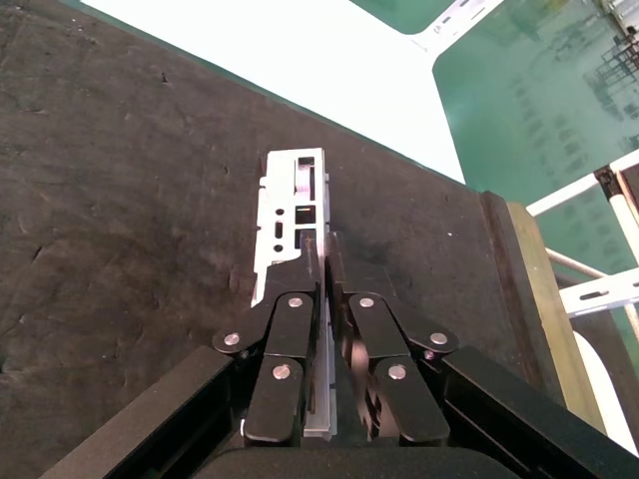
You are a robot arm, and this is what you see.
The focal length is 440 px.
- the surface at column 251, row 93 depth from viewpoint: 9.4 inches
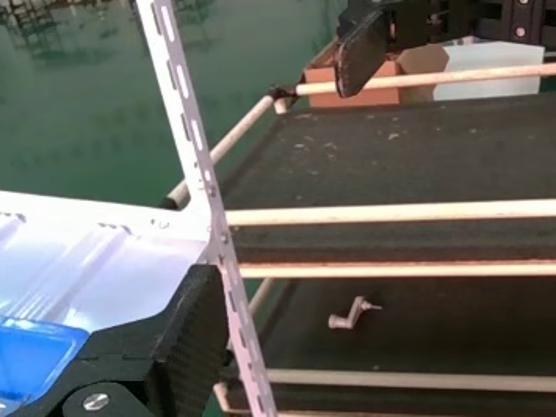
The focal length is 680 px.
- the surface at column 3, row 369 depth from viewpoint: 19.8 inches
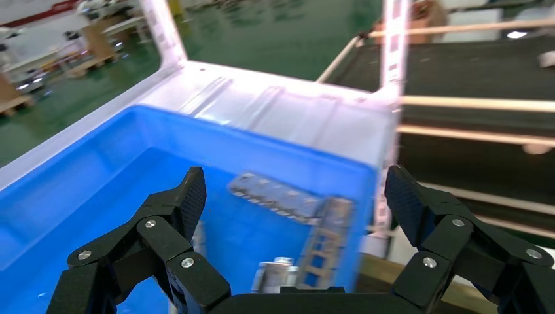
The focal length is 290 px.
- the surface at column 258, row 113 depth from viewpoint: 20.8 inches
